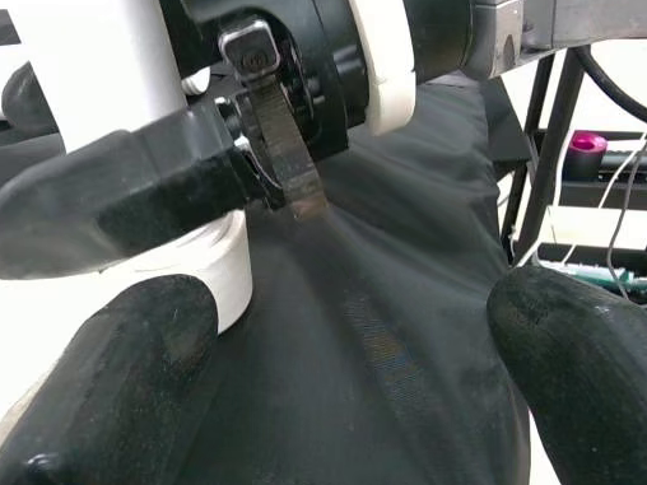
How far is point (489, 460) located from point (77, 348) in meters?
0.117

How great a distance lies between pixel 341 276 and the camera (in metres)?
0.202

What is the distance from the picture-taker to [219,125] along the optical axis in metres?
0.100

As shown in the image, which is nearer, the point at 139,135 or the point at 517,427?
the point at 139,135

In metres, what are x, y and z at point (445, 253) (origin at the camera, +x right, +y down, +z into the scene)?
(0.049, 0.005, 0.211)

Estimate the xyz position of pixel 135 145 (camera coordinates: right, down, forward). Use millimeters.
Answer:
(-36, -18, 98)

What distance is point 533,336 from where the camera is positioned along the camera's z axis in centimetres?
8.4

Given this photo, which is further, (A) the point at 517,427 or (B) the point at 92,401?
(A) the point at 517,427

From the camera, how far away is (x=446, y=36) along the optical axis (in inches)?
4.69

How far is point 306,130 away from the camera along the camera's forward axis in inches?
4.51

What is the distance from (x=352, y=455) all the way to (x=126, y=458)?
0.094 metres

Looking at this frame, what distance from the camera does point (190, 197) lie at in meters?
0.099

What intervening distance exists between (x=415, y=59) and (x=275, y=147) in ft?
0.136

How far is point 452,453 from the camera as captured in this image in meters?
0.142

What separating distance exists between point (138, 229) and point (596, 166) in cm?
88.4

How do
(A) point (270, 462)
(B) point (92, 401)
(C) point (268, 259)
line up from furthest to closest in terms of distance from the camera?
(C) point (268, 259) > (A) point (270, 462) > (B) point (92, 401)

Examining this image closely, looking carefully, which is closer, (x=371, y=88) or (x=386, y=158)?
(x=371, y=88)

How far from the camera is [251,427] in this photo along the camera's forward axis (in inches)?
5.93

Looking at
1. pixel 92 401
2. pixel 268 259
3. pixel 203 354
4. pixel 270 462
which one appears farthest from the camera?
pixel 268 259

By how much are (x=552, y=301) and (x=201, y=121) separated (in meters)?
0.070

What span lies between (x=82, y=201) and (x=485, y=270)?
0.152 metres

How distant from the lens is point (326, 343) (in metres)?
0.176

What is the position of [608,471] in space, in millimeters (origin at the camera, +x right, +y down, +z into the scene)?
(36, 29, 66)
